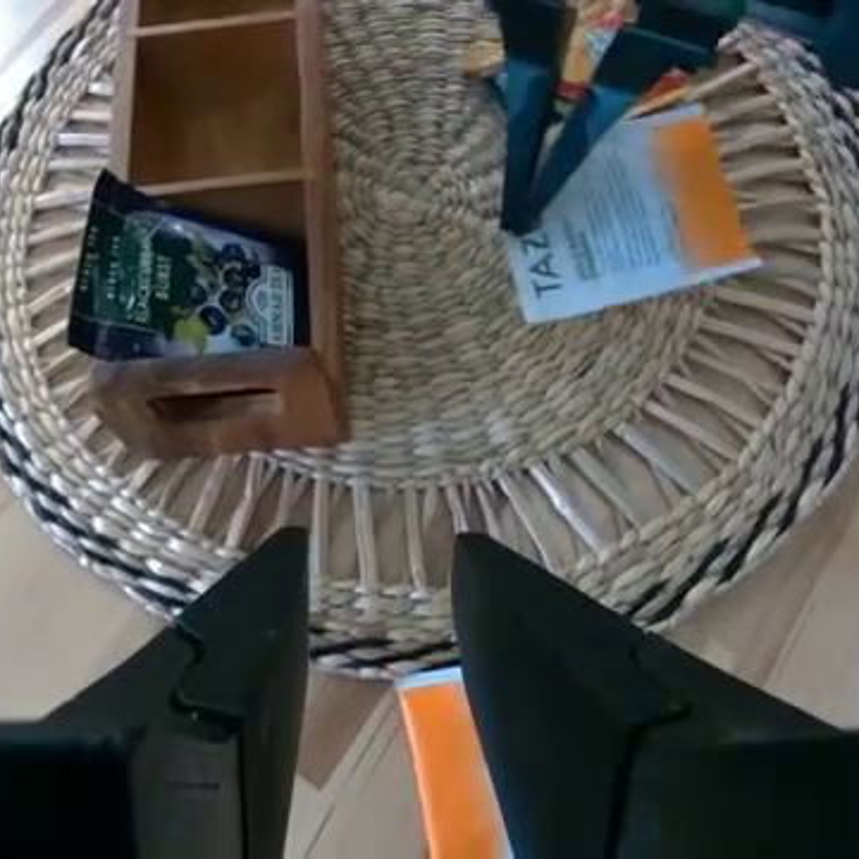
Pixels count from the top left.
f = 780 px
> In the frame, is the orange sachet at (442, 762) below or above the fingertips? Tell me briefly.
In the frame, the orange sachet at (442, 762) is below the fingertips.
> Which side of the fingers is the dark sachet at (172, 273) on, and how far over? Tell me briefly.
6.0 cm to the left.
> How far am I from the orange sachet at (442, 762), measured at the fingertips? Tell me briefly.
About 16.1 cm straight-line.
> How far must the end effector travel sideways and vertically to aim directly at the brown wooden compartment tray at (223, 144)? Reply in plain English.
5.2 cm to the left and 6.0 cm up to line up with the brown wooden compartment tray at (223, 144).
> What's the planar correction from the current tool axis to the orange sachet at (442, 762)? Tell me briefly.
Shift 2.7 cm to the right and 12.5 cm down.
